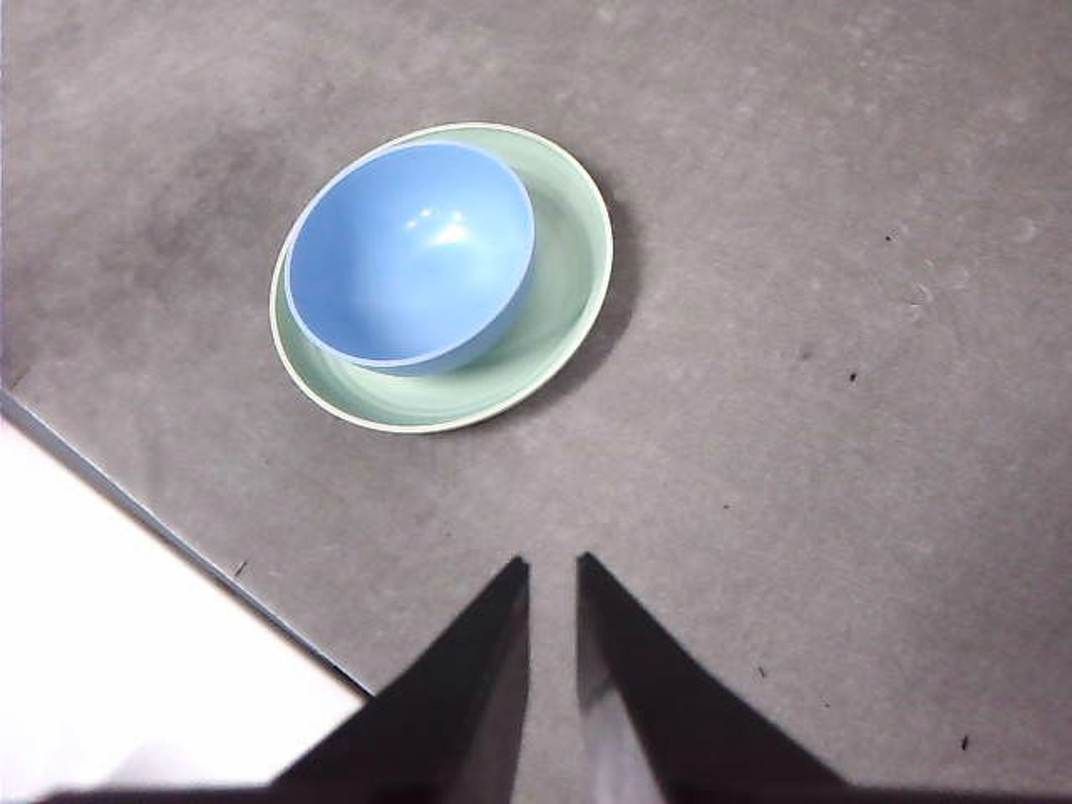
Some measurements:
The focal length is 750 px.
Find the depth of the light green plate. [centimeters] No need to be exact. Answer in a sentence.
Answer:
I'd estimate 43 cm.
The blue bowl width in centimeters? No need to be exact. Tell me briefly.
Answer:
13 cm
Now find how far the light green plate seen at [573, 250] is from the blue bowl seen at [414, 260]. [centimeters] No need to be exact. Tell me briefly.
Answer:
About 9 cm, straight-line.
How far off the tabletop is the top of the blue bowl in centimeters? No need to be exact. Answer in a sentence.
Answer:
It reaches 6 cm.
